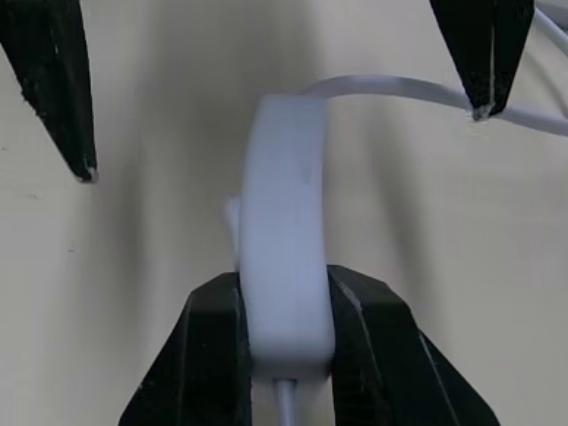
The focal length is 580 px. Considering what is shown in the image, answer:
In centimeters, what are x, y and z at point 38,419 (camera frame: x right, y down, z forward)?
(-5.8, 4.9, 13.1)

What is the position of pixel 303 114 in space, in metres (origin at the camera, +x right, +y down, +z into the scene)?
(0.003, -0.017, 0.101)

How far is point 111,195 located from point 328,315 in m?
0.107

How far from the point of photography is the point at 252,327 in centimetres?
8.0

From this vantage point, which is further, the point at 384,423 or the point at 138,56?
the point at 138,56

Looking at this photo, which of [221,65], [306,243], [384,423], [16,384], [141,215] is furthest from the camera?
[221,65]

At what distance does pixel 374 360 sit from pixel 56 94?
6.3 centimetres

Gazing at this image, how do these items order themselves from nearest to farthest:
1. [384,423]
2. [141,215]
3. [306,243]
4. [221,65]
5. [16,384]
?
[384,423] < [306,243] < [16,384] < [141,215] < [221,65]

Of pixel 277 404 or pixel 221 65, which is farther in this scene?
pixel 221 65

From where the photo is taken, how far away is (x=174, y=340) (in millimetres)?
72

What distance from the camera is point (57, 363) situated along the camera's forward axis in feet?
0.455

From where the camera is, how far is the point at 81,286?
0.497 ft

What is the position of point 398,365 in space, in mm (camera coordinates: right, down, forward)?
(14, 18, 70)

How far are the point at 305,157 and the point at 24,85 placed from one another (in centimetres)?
4.7

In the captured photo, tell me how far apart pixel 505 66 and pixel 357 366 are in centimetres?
6.1

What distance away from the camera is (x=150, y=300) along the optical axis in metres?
0.154

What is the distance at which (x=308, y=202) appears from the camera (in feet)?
0.299

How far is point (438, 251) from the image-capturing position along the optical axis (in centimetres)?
18.6

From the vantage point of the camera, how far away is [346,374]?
7.6 centimetres

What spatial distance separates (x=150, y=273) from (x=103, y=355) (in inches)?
1.05

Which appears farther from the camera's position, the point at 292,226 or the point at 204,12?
the point at 204,12

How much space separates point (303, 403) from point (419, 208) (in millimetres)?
120

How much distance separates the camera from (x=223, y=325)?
74mm
